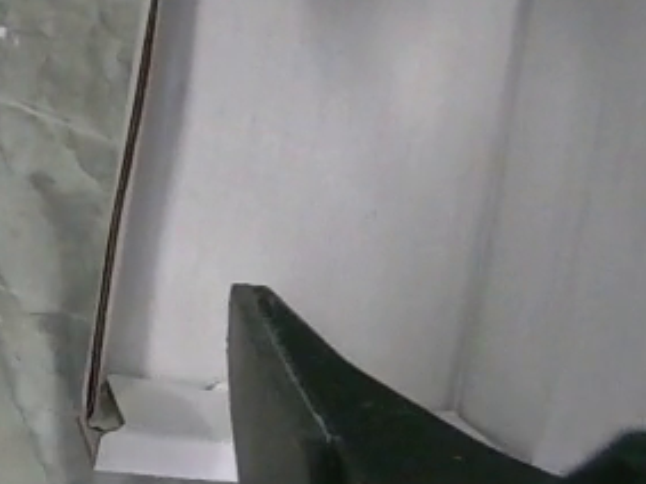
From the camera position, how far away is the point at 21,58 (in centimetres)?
18.6

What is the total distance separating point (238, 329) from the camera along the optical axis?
0.438 ft

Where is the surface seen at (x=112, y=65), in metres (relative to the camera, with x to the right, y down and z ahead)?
(-0.042, -0.035, 0.192)

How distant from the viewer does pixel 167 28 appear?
0.639 ft

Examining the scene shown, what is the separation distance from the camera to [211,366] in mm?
204

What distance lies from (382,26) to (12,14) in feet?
0.25

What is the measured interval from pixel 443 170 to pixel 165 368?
72 mm

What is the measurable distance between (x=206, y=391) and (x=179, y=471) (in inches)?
0.67

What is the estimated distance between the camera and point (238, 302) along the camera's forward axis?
0.450 ft

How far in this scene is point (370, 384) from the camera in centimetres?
10.5

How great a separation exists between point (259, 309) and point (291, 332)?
1.1 cm

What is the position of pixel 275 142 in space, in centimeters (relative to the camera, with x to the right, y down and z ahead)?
(-1.0, -2.0, 20.4)

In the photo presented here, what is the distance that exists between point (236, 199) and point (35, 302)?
4.6 cm

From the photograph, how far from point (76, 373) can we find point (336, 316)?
55 mm

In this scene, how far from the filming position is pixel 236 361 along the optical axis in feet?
0.46

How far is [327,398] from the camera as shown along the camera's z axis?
0.10 meters

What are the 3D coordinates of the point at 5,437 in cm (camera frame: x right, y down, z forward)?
(-6.3, 3.9, 19.2)

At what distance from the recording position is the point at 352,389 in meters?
0.10
